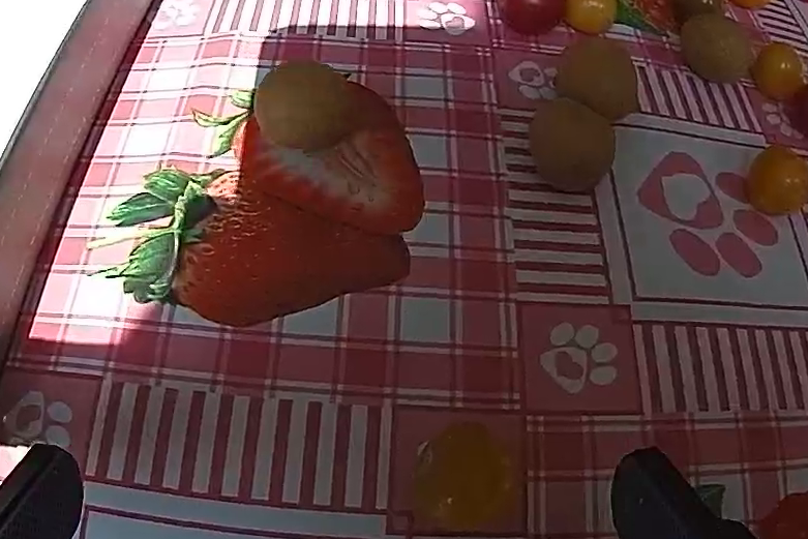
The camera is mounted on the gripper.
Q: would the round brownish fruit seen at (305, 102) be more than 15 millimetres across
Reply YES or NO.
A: YES
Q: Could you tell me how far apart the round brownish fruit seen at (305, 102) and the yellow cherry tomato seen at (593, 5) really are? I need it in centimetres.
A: 10.8 centimetres
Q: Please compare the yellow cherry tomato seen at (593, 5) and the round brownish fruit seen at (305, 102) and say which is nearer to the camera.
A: The round brownish fruit
